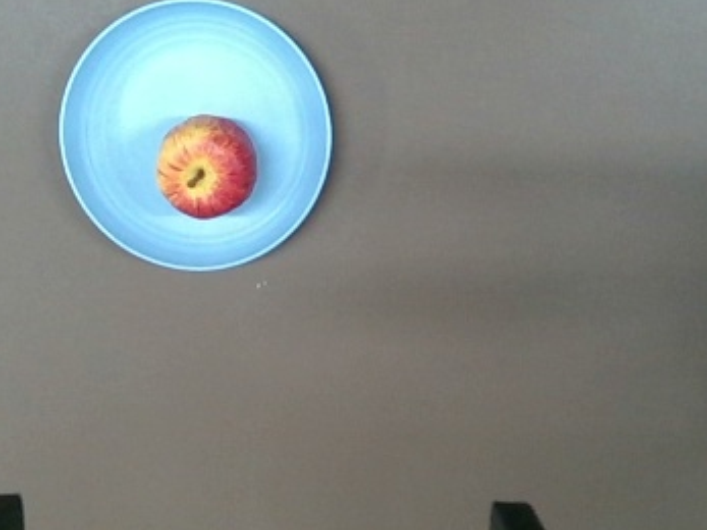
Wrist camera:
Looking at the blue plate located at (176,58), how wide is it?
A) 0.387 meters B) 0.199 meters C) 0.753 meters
B) 0.199 meters
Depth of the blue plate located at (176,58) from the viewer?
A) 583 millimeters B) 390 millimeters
A) 583 millimeters
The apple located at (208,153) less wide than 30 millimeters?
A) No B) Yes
A) No
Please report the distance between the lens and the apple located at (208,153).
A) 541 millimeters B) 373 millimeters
A) 541 millimeters
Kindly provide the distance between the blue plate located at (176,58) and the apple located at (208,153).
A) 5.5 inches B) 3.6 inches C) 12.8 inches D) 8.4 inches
B) 3.6 inches
